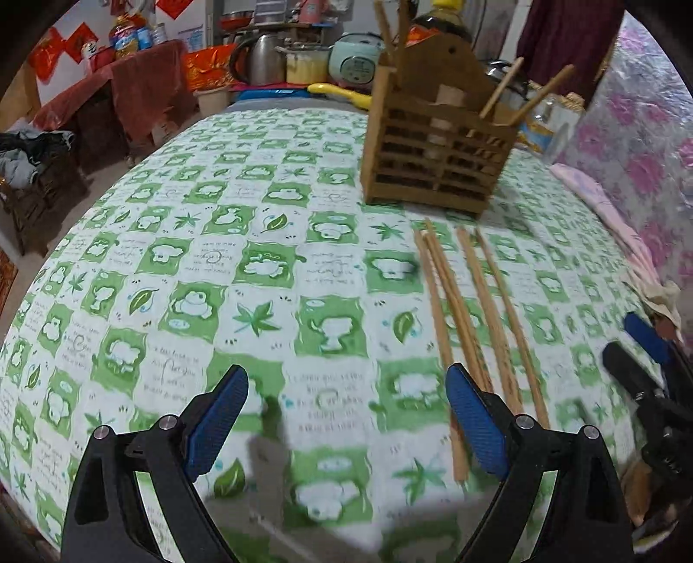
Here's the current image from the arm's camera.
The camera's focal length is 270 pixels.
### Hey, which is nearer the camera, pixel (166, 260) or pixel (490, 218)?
Pixel (166, 260) sits closer.

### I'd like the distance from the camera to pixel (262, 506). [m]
0.091 m from the camera.

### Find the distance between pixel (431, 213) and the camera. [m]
Its depth is about 0.257 m.

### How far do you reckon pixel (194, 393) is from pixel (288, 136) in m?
Approximately 0.373 m.

